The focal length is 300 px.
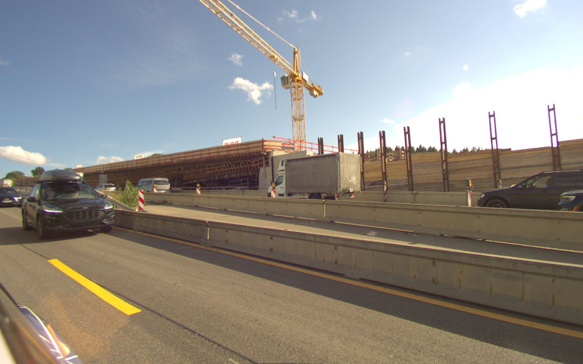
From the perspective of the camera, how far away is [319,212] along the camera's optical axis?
1173 cm

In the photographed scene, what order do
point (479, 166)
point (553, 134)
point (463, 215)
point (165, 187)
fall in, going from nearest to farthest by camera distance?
point (463, 215) → point (553, 134) → point (479, 166) → point (165, 187)

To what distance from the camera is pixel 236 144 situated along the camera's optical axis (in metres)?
35.7

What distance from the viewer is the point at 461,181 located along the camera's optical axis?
21176mm

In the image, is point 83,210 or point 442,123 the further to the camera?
point 442,123

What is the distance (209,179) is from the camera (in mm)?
42361

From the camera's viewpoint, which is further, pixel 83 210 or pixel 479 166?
pixel 479 166

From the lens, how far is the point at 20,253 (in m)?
7.01

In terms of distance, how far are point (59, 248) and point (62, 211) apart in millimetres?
1833

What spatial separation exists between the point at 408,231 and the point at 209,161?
3374 centimetres

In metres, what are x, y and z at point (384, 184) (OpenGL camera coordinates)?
(7.91, -0.30, -24.61)

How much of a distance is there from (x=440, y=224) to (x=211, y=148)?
3388 cm

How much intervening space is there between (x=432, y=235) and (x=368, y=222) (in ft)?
7.16

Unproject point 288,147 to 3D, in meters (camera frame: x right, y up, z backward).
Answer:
(0.17, 3.80, -35.19)

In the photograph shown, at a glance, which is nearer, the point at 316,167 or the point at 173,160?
the point at 316,167

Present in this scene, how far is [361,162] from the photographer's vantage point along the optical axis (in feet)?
60.8

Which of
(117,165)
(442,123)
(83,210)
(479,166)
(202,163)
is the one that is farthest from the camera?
(117,165)

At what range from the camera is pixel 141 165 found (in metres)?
50.1

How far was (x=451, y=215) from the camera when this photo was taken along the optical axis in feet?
25.9

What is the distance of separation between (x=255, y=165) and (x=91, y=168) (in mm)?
46419

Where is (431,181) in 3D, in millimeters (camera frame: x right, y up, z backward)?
(10698, -41, -22451)

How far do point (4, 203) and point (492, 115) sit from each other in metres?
34.4

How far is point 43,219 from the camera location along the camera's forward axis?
8740mm
